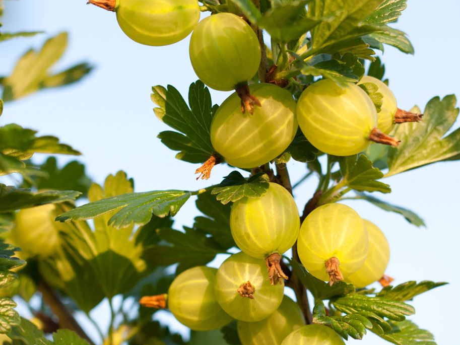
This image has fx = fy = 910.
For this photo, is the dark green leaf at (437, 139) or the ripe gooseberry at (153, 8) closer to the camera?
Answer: ripe gooseberry
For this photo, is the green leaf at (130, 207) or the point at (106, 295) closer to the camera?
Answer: green leaf at (130, 207)
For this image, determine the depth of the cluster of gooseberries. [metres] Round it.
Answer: 0.21
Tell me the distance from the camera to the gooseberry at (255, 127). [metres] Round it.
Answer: 0.20
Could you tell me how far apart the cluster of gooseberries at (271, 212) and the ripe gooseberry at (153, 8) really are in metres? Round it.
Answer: 0.05
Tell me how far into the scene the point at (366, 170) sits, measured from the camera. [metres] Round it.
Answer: 0.22
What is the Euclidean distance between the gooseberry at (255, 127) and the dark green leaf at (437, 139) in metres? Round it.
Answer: 0.07
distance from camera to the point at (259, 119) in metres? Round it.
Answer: 0.20
